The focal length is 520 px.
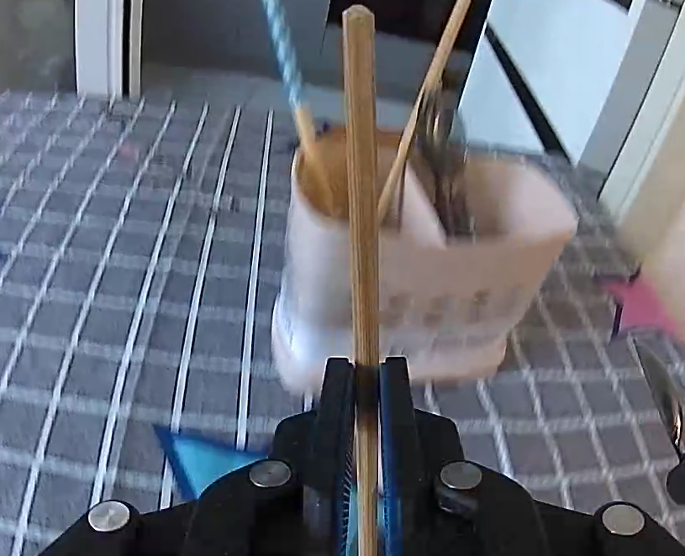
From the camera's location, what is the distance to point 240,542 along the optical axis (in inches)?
2.54

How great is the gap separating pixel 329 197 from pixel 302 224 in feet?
0.150

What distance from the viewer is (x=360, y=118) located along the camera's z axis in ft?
0.313

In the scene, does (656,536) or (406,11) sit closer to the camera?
(656,536)

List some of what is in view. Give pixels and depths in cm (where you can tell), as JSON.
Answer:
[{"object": "desk", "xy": [27, 338], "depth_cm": 29.8}, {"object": "bare wooden chopstick", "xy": [360, 204], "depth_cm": 10.7}, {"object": "blue-striped chopstick", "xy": [283, 53]}, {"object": "white utensil holder", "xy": [447, 271], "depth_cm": 25.6}, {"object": "plain chopstick", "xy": [444, 47]}]

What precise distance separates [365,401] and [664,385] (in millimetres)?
353

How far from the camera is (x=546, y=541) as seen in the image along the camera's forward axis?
0.206ft

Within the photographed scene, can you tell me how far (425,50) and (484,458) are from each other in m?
1.865

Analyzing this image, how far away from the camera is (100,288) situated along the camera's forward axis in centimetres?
34.3

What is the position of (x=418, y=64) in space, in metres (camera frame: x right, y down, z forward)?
(0.293, -0.836, 1.898)

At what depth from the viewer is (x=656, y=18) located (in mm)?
510

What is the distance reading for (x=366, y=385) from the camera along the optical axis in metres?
0.120

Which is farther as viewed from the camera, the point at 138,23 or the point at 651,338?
the point at 138,23

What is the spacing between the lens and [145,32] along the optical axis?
72.95 inches

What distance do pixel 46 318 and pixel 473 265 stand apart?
0.907ft

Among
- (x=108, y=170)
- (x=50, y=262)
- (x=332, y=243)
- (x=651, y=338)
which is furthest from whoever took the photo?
(x=108, y=170)

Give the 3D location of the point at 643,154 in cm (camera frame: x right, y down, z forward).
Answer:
(34.5, -13.7, 51.1)

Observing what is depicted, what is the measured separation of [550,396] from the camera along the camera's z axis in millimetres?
339
